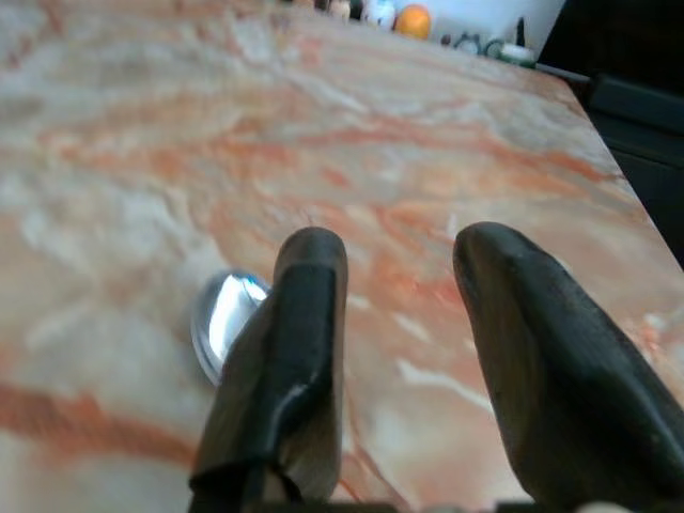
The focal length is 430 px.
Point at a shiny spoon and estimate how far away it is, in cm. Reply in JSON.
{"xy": [222, 319], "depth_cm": 18.1}
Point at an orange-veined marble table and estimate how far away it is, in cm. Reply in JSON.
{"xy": [448, 160], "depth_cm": 37.8}
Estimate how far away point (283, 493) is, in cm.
6.5
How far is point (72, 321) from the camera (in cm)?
18.4
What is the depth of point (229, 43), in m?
0.517
